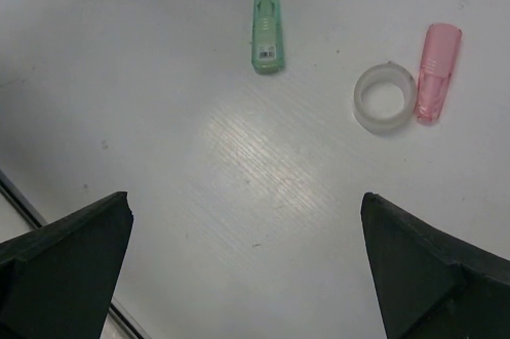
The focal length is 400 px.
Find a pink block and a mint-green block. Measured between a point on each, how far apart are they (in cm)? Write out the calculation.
Pink block: at (435, 71), depth ~ 32.1 cm
Mint-green block: at (266, 43), depth ~ 34.8 cm
Difference across the image ~ 13.8 cm
Depth difference = 34.8 - 32.1 = 2.7 cm
Straight-line distance = sqrt(difference across the image**2 + depth difference**2) = sqrt(13.8**2 + 2.7**2) = 14.1 cm
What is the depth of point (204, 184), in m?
0.337
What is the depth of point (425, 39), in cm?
33.7
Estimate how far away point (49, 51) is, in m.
0.397
